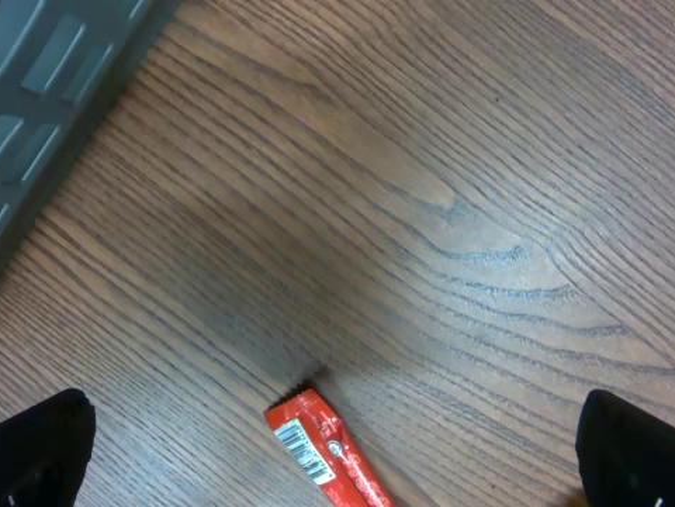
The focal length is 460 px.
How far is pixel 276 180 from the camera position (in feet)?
0.71

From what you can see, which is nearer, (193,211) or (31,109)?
(31,109)

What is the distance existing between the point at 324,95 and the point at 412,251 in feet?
0.27

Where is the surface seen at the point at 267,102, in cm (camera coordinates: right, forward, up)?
(-3.3, 21.2, 7.1)

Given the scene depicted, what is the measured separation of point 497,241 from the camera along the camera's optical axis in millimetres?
214

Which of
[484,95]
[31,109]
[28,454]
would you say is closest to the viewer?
[28,454]

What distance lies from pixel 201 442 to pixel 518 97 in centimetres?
22.5

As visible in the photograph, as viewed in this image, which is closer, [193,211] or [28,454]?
[28,454]

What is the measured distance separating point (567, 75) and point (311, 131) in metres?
0.12

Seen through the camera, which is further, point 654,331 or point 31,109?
point 654,331

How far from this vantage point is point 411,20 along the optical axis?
0.681 feet

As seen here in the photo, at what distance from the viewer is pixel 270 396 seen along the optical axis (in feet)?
0.73

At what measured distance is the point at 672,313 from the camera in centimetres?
21.5

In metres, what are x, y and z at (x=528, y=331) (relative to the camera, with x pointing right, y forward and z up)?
(0.090, 0.217, -0.037)

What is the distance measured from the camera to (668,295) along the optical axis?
214mm

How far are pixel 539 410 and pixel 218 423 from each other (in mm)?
157

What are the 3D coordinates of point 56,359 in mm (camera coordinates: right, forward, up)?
(-141, 226, -53)

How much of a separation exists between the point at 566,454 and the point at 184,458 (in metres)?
0.19

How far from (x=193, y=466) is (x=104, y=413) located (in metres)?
0.05

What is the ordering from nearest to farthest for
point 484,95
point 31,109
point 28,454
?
point 28,454 < point 31,109 < point 484,95

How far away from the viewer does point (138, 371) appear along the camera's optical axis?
225 millimetres

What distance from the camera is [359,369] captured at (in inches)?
8.72

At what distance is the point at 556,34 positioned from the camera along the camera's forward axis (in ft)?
0.68
